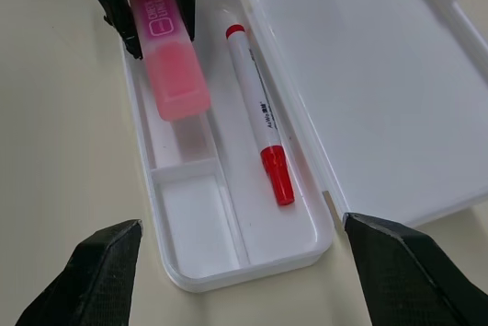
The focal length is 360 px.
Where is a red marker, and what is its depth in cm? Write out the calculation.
Location: (259, 113)
Edges: (250, 118), (271, 112)
Size in the image = √((271 − 250)² + (118 − 112)²) = 22 px
Actual size ≈ 1.3 cm
Depth = focal length × actual size ÷ size in the image = 360 × 1.3 ÷ 22 = 21.3 cm
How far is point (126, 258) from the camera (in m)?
0.092
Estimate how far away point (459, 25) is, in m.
0.205
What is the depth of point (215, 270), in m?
0.182
